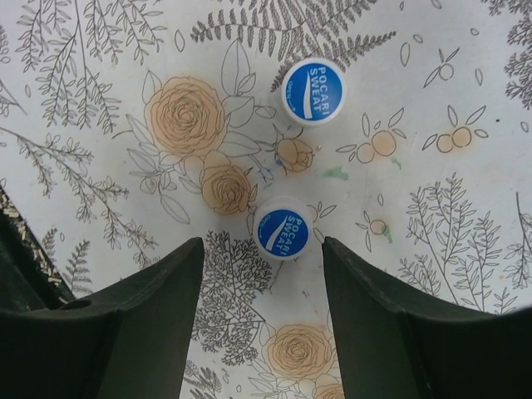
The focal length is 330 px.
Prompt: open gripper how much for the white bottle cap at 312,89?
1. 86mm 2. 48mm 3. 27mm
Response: 3

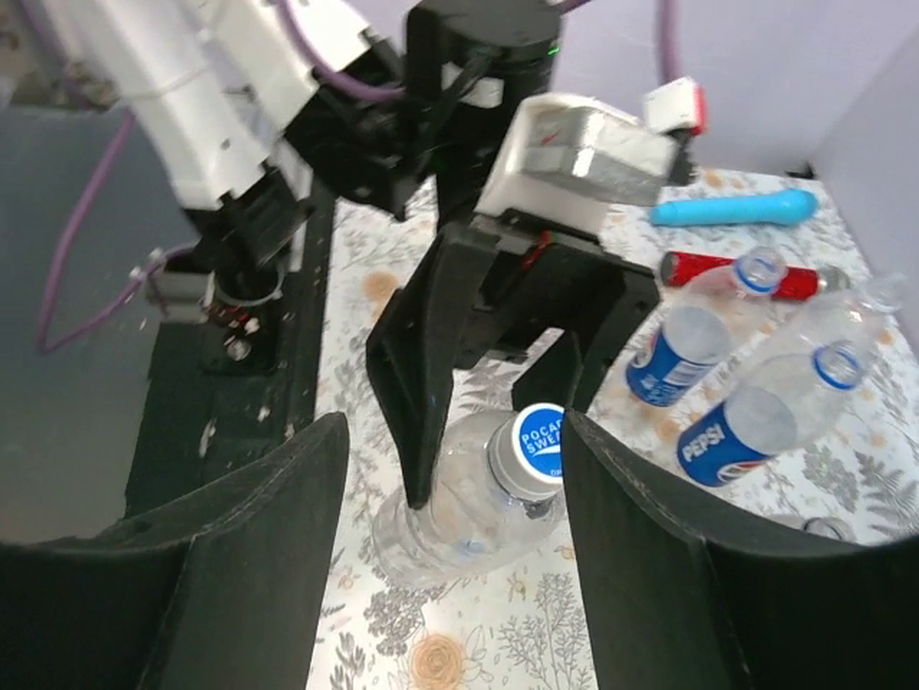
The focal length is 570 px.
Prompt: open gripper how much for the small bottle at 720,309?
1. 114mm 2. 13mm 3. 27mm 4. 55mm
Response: 4

